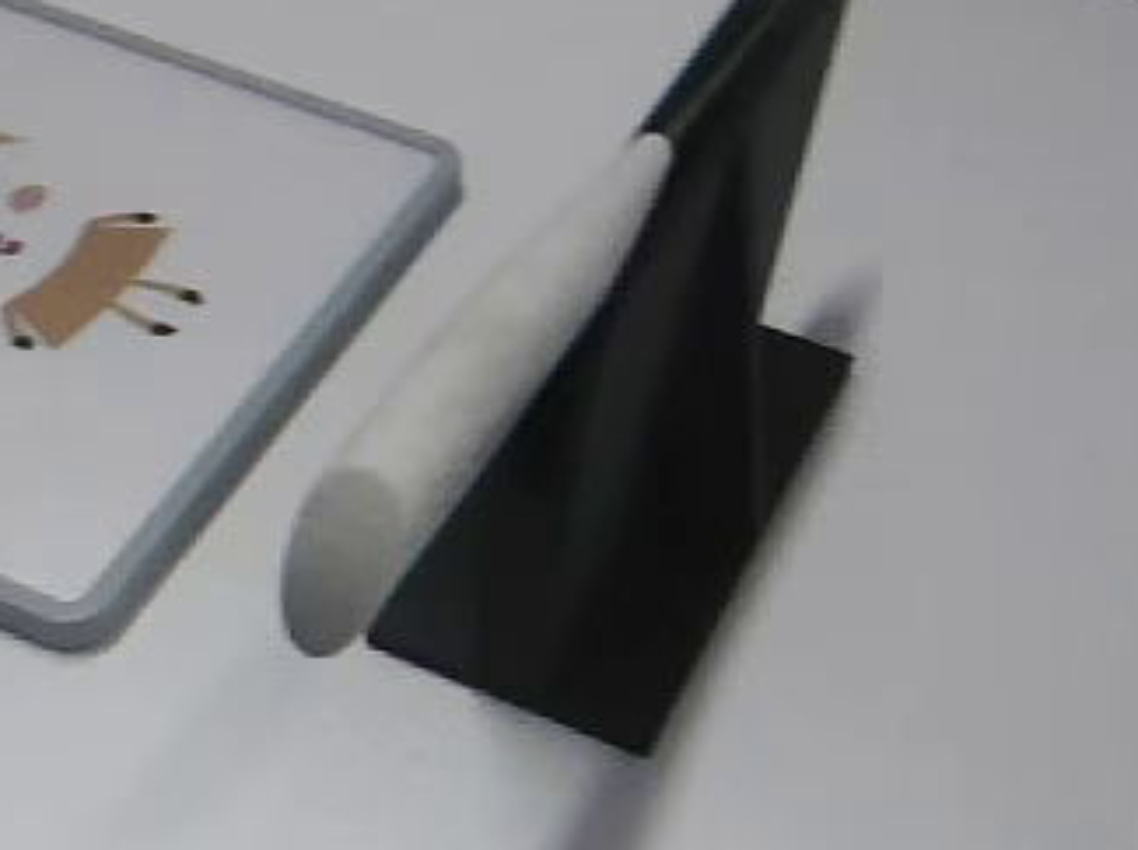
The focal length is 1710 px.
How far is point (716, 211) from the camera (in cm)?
37.3
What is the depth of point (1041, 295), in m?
0.516
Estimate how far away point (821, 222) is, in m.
0.532
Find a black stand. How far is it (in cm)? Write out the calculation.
Location: (569, 592)
Edges: (507, 699), (812, 128)
Span in pixels = √((812 - 507)² + (699 - 128)²) = 647 px
Actual span ≈ 16.6 cm
Depth = focal length · actual span / span in pixels = 1710 · 16.6 / 647 = 43.9 cm
